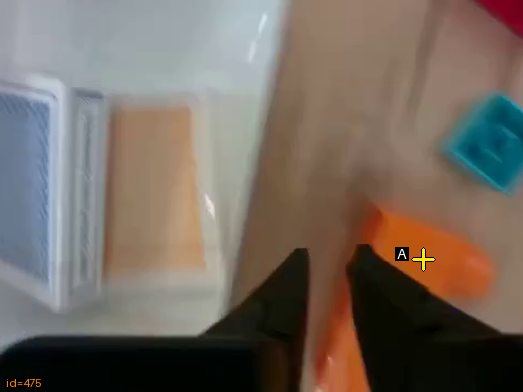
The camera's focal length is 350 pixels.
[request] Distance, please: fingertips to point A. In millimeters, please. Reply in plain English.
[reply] Distance from the fingertips to point A: 59 mm.
